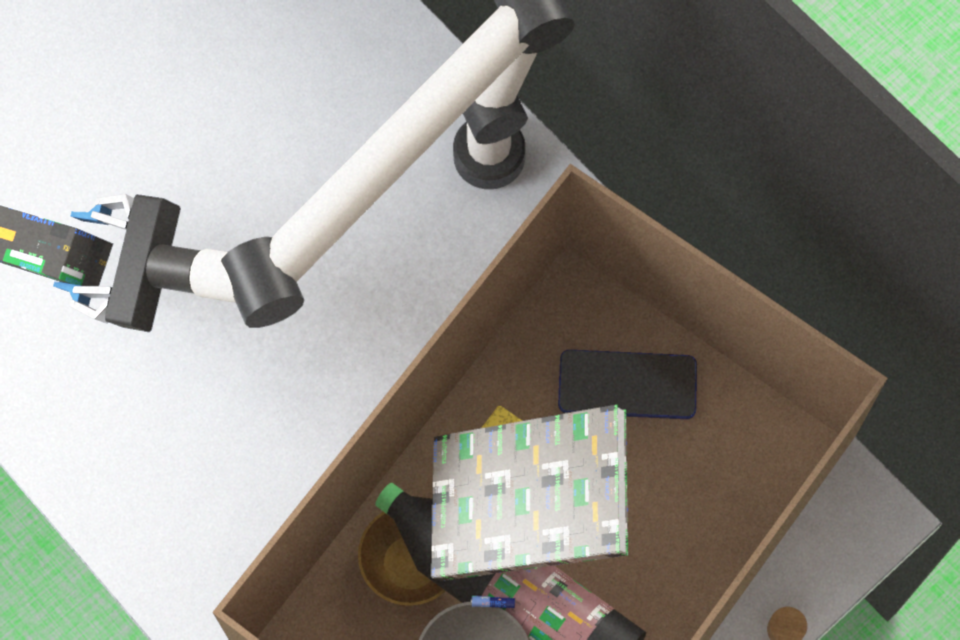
**Question:** Give me the range from the camera to the cylinder. Roughly is fine. Answer in a sentence.
**Answer:** The image puts the cylinder at a depth of 2.3 m.

**Question:** narrower than 0.08 m, the book? Return a boolean.
**Answer:** false

**Question:** Quick one: depth of the book? Roughly is fine. Answer in a sentence.
**Answer:** The estimated depth of the book from the camera is 2.2 m.

**Question:** The box at (52, 249) is how far from the camera? Roughly is fine. Answer in a sentence.
**Answer:** In camera coordinates, the box at (52, 249) has a depth of 2.2 m.

**Question:** the depth at the battery? Roughly is fine. Answer in a sentence.
**Answer:** Relative to the camera, the battery sits at a depth of 2.2 m.

